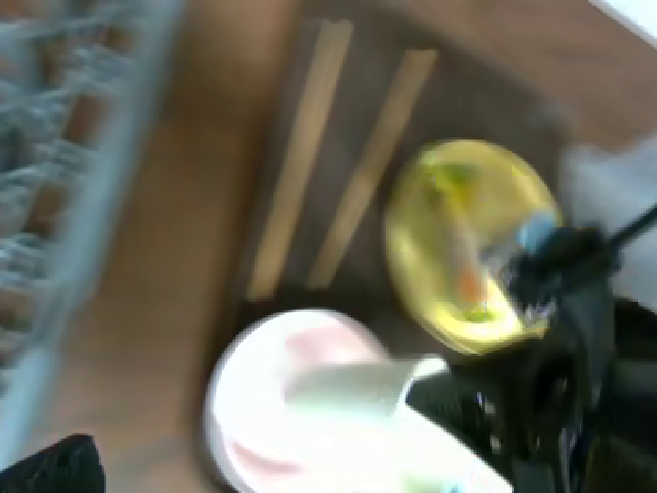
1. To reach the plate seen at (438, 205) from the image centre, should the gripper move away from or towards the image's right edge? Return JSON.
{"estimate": "towards"}
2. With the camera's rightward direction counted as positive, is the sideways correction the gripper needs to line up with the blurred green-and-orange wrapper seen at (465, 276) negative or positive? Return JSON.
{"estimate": "positive"}
